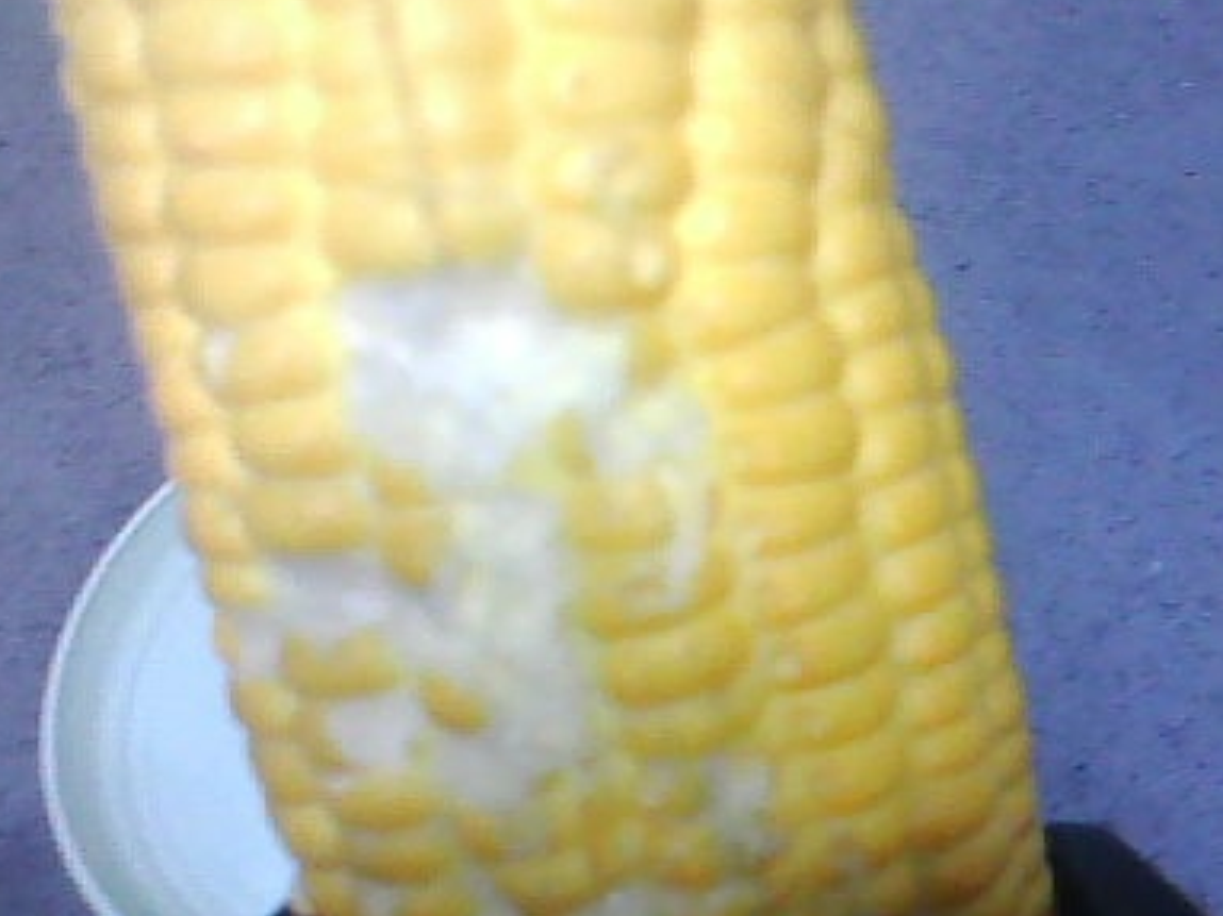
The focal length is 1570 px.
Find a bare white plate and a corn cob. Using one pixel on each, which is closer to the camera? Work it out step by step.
Bare white plate: at (180, 860), depth: about 42.5 cm
Corn cob: at (518, 276), depth: about 8.7 cm
Comparison: 8.7 < 42.5
Closer to the camera: corn cob
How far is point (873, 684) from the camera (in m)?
0.097
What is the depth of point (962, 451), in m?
0.101
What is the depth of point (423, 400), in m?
0.089
